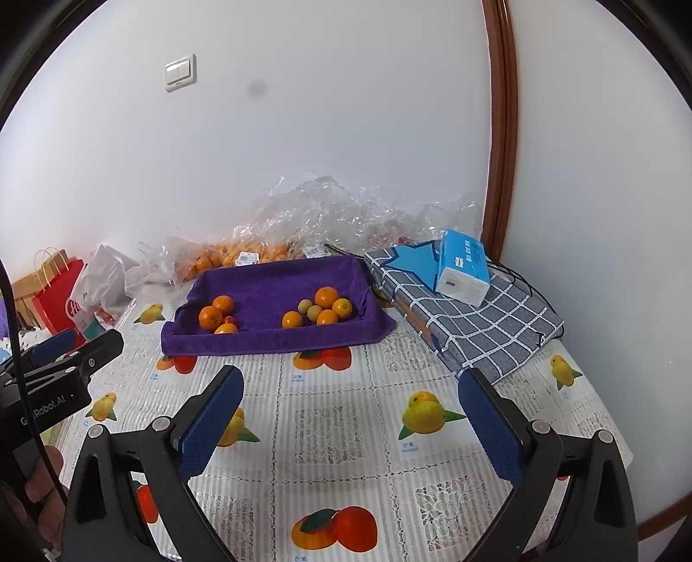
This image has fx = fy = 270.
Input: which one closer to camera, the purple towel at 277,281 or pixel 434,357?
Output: pixel 434,357
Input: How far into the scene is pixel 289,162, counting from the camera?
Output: 56.5 cm
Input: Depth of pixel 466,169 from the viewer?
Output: 60.4 cm
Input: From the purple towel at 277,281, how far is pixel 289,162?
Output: 28.8 cm
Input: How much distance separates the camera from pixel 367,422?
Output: 28.7 cm
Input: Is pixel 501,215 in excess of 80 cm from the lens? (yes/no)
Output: no
